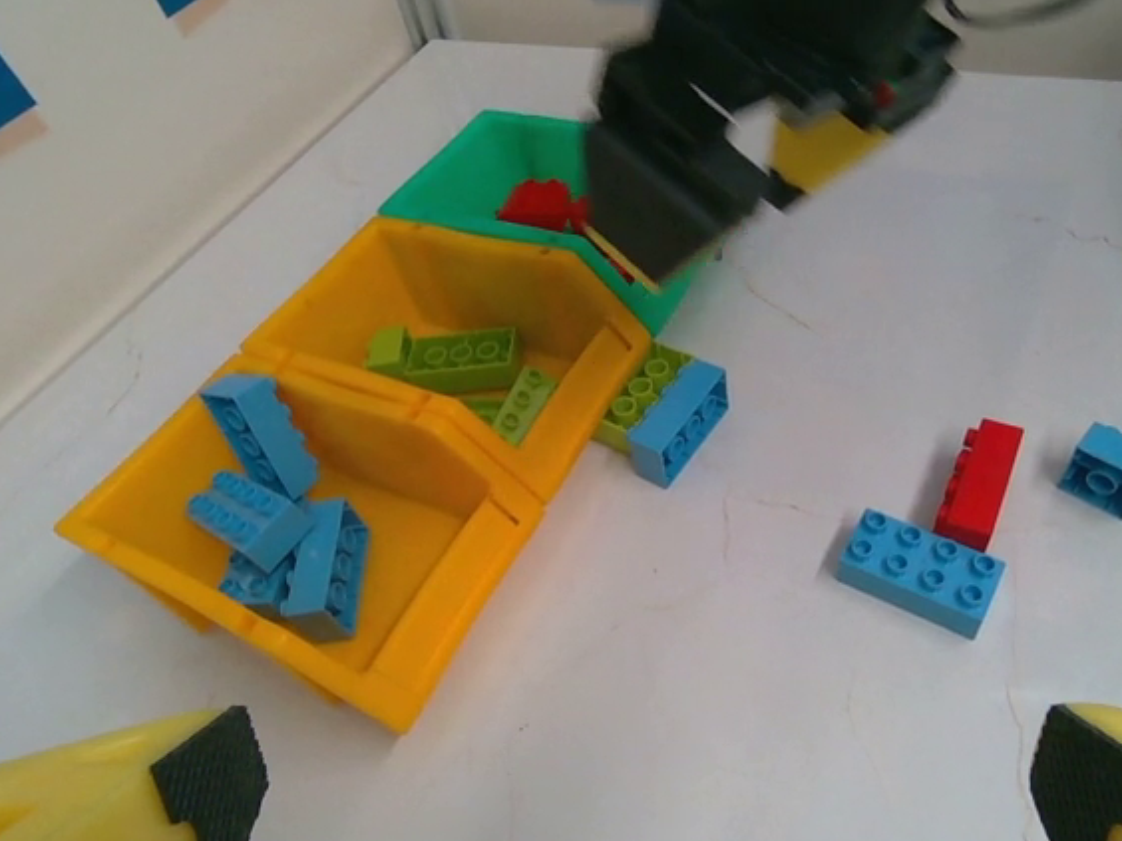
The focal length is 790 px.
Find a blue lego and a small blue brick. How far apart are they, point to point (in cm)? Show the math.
Blue lego: at (902, 565), depth ≈ 33.9 cm
Small blue brick: at (243, 406), depth ≈ 36.4 cm
Gap across the image ≈ 30.7 cm
Depth gap = 36.4 - 33.9 = 2.5 cm
Distance = √(gap across the image² + depth gap²) = √(30.7² + 2.5²) = 30.8 cm
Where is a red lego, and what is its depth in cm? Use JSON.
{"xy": [969, 511], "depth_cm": 33.8}
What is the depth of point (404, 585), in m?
0.389
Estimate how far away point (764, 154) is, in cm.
58.1
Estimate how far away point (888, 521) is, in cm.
35.1
